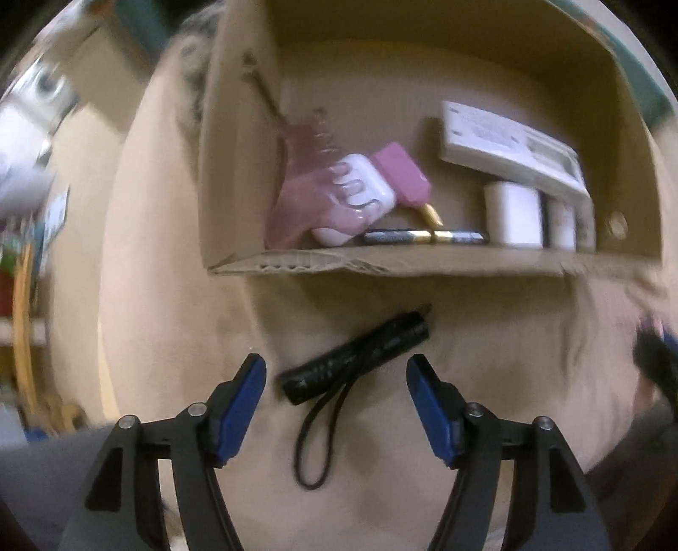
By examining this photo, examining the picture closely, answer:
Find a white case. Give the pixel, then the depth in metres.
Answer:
(366, 194), 0.129 metres

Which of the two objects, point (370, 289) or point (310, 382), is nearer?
point (310, 382)

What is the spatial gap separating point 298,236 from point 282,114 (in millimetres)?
95

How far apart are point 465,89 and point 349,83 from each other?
0.091 m

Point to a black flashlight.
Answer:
[356, 356]

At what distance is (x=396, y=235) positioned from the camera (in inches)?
5.62

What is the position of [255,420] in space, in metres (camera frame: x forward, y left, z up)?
(0.137, 0.048, -0.079)

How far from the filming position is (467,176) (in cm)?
15.1

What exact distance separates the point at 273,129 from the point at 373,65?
92mm

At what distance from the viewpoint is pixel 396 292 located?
0.148m

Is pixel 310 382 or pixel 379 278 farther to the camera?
pixel 379 278

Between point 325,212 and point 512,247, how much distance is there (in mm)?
113

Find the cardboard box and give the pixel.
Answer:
(381,260)

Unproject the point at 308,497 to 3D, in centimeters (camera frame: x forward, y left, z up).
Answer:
(12.7, 1.8, -13.4)

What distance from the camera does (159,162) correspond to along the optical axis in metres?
0.165

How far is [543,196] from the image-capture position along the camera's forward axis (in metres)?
0.140

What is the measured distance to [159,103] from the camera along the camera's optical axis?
18.2 cm

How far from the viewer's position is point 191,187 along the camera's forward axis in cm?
15.9

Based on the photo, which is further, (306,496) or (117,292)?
(117,292)

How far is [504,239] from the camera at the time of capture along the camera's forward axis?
13.4 centimetres
